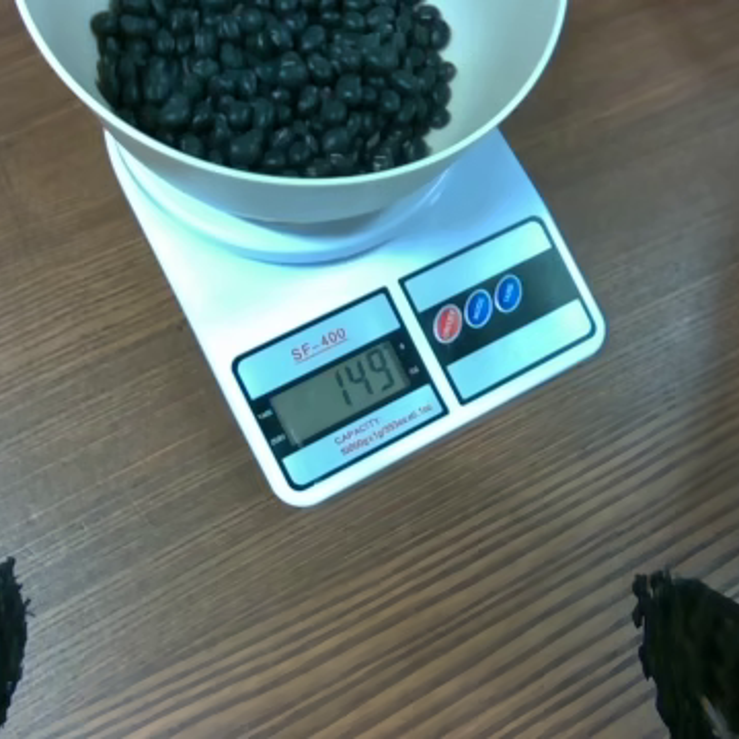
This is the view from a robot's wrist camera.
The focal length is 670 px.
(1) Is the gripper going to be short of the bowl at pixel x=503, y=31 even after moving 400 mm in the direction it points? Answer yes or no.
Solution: no
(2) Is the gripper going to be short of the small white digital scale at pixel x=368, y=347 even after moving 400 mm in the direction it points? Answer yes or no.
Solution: no
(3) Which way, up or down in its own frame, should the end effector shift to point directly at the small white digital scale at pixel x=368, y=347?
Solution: down
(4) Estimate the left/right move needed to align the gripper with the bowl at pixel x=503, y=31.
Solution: right by 55 mm
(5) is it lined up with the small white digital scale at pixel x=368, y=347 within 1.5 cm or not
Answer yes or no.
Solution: no
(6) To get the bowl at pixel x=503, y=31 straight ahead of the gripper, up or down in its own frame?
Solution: up
